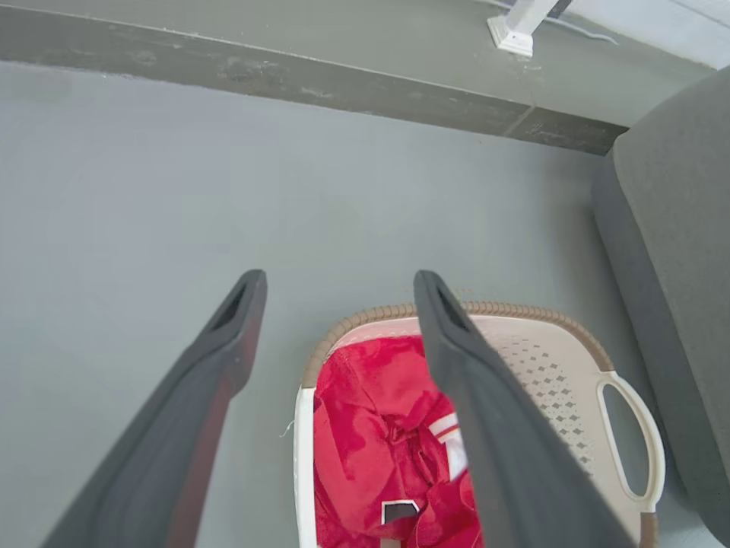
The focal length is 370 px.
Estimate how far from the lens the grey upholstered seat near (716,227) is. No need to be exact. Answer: 0.41 meters
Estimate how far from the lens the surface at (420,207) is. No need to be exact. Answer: 0.51 meters
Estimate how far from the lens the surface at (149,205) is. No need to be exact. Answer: 0.37 meters
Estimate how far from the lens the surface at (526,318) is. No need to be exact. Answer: 0.33 meters
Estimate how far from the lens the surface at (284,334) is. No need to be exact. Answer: 0.38 meters
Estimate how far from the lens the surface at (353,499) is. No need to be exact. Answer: 0.29 meters
